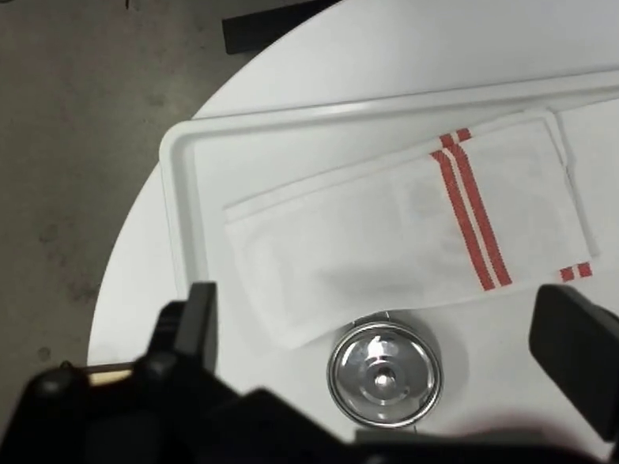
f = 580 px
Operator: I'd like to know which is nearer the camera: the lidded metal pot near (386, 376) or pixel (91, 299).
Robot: lidded metal pot near (386, 376)
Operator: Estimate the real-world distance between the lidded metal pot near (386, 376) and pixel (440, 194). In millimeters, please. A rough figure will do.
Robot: 166
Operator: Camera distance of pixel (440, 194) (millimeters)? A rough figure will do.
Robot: 517
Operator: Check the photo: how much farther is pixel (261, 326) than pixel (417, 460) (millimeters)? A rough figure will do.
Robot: 466
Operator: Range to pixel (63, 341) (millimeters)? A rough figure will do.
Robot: 1393
